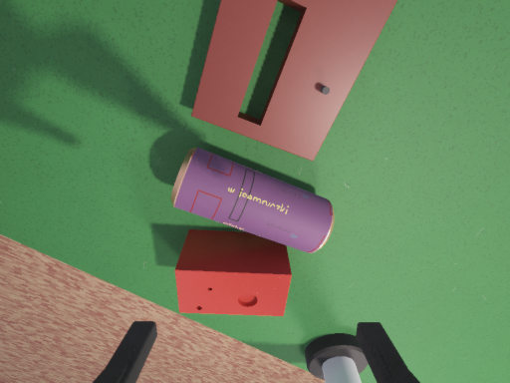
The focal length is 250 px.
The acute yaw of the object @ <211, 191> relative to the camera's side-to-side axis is 24°.
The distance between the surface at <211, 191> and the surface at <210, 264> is 3 inches.
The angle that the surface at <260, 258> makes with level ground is 90°.
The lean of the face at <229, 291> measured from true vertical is 90°.
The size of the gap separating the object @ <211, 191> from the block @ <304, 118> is 1 inch.
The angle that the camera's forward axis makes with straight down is 29°.
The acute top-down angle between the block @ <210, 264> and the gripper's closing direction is 4°.
